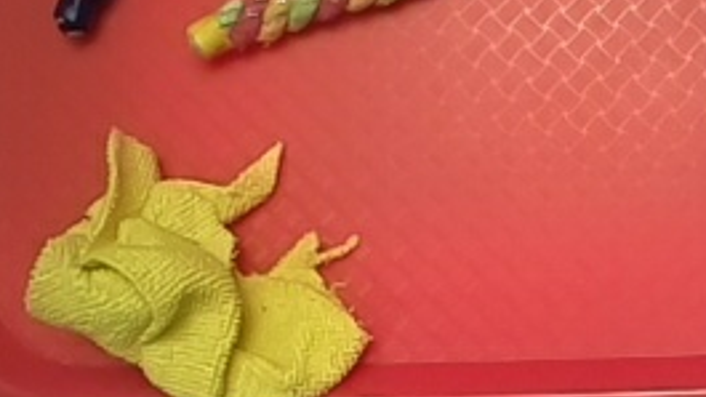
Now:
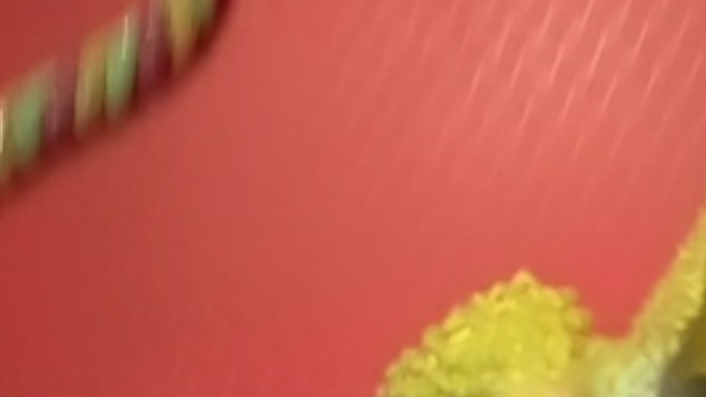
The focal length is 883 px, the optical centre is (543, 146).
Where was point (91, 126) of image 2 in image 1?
[350, 18]
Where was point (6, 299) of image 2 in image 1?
[240, 148]
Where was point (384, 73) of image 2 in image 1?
[614, 33]
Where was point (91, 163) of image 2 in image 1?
[344, 49]
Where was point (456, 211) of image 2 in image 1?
[652, 159]
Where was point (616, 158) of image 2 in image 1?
out of view
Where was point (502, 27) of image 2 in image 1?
out of view
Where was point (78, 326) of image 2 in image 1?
[304, 184]
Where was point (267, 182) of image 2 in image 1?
[497, 100]
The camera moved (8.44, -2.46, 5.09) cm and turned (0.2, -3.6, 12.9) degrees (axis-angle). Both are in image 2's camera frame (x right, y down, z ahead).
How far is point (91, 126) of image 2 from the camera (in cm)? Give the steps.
Same point in image 1: (350, 18)
Lens distortion: too large to triangulate
Depth by eye: about 27.5 cm
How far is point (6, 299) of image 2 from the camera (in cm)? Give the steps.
Same point in image 1: (240, 148)
Lens distortion: too large to triangulate
Depth by eye: about 27.3 cm
